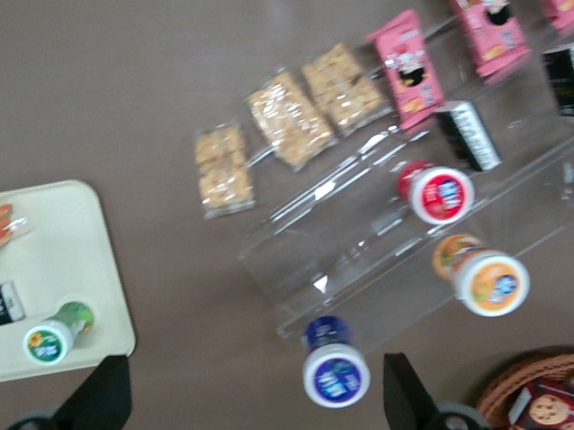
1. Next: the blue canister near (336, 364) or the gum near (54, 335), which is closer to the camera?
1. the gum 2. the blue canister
2
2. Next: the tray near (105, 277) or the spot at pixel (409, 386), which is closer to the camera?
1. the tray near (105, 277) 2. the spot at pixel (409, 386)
2
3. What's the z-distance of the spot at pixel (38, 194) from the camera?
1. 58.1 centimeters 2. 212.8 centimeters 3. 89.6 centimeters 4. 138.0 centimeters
1
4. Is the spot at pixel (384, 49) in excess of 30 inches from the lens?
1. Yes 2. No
2
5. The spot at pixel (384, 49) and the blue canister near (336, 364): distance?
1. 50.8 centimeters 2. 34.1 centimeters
2
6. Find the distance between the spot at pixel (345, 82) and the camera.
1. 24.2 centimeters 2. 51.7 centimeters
2
